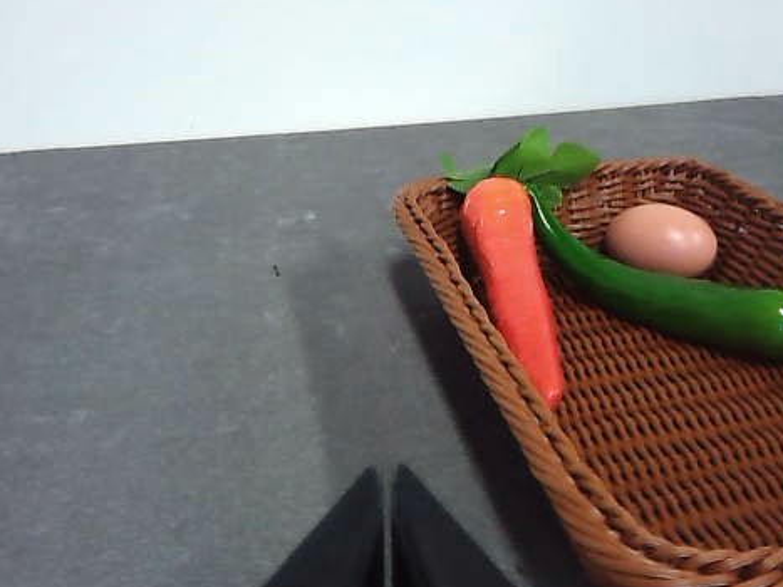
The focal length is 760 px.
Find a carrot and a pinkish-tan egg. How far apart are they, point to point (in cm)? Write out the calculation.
Carrot: at (518, 279), depth ≈ 36.3 cm
Pinkish-tan egg: at (661, 237), depth ≈ 40.8 cm
Gap in the image plane ≈ 8.7 cm
Depth gap = 40.8 - 36.3 = 4.5 cm
Total distance = √(gap in the image plane² + depth gap²) = √(8.7² + 4.5²) = 9.8 cm
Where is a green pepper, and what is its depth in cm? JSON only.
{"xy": [678, 302], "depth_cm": 36.7}
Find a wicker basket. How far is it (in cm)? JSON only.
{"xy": [713, 472], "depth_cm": 30.0}
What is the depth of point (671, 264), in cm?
40.3
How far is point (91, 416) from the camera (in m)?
0.35
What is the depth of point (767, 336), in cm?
33.9
